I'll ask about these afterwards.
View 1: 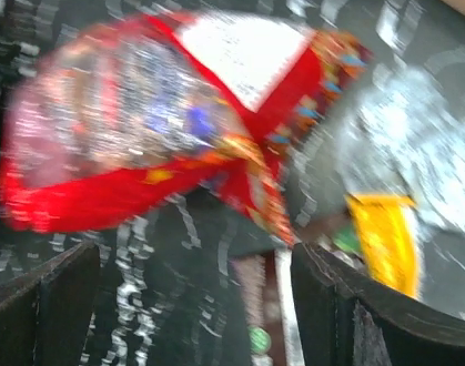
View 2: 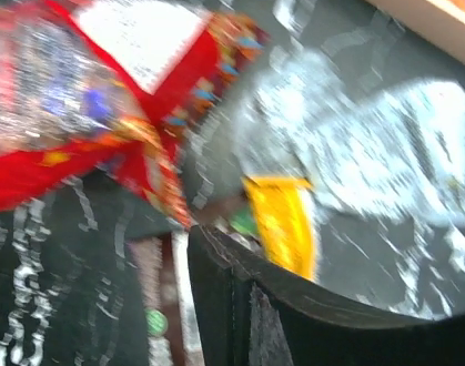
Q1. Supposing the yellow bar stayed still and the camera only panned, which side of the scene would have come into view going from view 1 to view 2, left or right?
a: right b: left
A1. a

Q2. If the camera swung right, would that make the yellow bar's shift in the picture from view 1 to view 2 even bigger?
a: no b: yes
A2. b

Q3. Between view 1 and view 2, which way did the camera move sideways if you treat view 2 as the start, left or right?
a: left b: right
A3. a

